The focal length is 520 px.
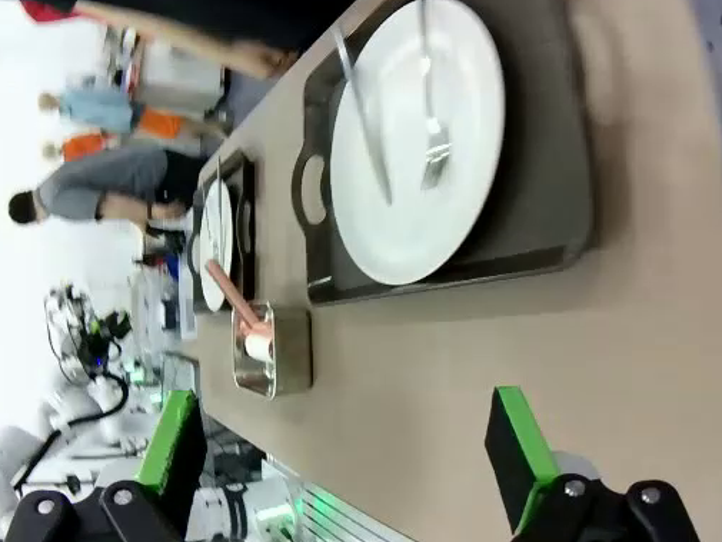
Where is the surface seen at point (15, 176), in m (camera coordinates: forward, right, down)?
(3.747, -3.022, -0.813)

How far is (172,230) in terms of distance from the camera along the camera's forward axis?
91.69 inches

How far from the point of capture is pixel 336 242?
1.961 ft

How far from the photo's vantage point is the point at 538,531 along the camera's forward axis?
82 millimetres

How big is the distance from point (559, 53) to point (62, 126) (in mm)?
4746

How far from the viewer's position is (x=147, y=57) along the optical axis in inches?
157.12

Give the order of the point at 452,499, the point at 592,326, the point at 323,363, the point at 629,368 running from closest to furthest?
the point at 629,368 < the point at 592,326 < the point at 452,499 < the point at 323,363

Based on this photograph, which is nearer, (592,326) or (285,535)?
(592,326)

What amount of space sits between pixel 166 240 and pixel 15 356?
2.651 metres

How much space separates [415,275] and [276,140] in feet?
1.433

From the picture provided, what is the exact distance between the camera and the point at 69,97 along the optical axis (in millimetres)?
3622

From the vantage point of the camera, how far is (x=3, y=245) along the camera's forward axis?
3.693m

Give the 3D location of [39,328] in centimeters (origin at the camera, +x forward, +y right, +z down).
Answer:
(385.6, -278.7, 50.6)

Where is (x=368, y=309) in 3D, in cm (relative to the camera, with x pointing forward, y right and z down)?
(54.1, 0.8, 4.1)

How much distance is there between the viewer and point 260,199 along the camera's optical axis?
83.6 centimetres

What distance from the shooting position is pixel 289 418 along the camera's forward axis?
2.381 ft

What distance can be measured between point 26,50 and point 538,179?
5050 millimetres

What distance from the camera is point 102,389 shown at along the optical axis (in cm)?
120.6

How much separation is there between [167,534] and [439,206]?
375 millimetres

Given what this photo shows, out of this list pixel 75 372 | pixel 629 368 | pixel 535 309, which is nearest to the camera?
pixel 629 368

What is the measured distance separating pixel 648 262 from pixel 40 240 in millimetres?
4672

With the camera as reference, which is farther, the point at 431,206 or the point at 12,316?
the point at 12,316

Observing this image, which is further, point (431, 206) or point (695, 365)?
point (431, 206)
